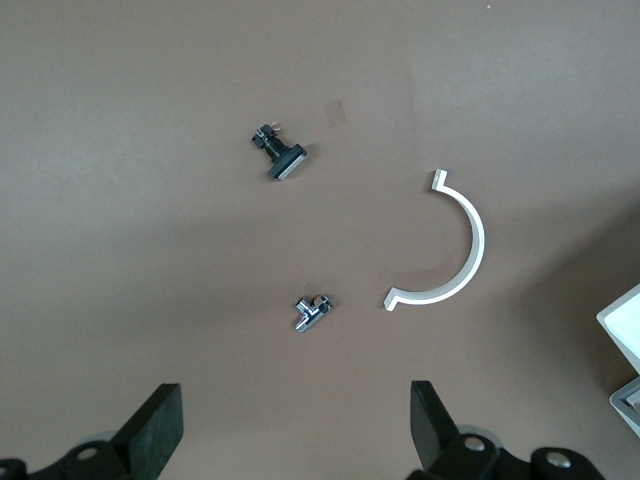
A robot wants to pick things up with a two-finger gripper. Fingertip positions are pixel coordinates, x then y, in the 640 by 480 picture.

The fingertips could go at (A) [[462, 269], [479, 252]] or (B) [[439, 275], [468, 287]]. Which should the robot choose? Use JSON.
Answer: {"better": "B", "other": "too_narrow"}

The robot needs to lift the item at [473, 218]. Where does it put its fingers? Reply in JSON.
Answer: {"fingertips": [[460, 257], [481, 264]]}

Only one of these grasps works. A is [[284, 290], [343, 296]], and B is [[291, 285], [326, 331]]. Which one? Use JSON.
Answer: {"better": "B", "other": "slips"}

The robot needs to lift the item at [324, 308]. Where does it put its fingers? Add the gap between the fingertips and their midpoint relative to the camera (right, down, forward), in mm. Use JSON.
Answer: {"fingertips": [[292, 292], [330, 323]], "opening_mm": 69, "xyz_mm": [-16, 87, 533]}

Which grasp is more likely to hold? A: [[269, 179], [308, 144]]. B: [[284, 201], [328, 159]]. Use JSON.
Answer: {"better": "A", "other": "misses"}

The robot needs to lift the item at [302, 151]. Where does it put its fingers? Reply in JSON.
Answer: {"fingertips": [[266, 182], [284, 127]]}

